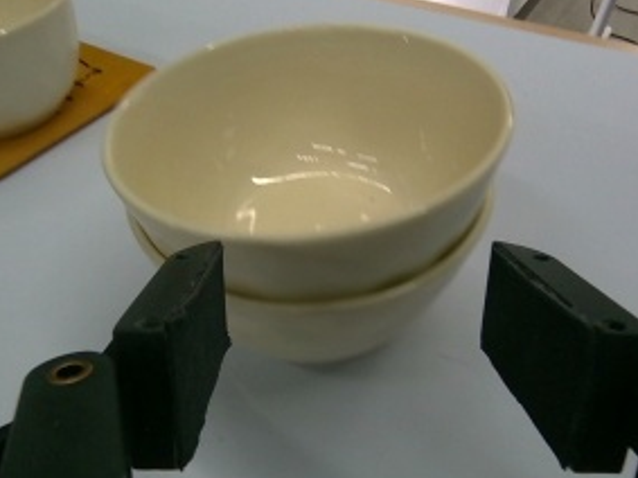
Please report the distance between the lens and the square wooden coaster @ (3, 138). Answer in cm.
The square wooden coaster @ (3, 138) sits about 28.4 cm away.
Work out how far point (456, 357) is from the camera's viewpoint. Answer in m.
It's 0.189 m away.
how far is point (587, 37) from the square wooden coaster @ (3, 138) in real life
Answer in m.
The distance is about 0.442 m.
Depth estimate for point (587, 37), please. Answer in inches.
16.2 in.
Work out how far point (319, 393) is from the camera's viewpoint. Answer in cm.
18.0 cm.
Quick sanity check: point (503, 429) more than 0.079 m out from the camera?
Yes.
